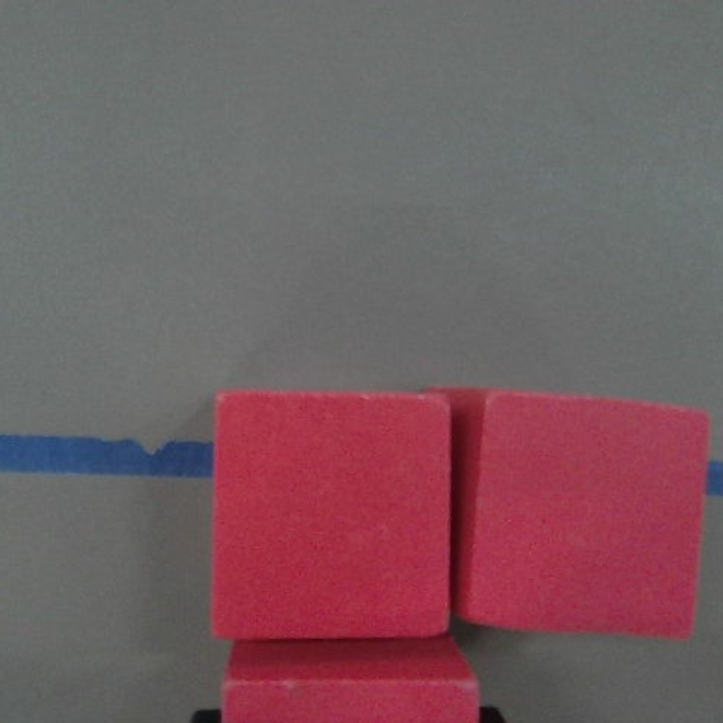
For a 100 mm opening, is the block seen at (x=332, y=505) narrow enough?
yes

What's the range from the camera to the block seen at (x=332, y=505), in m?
around 0.149 m

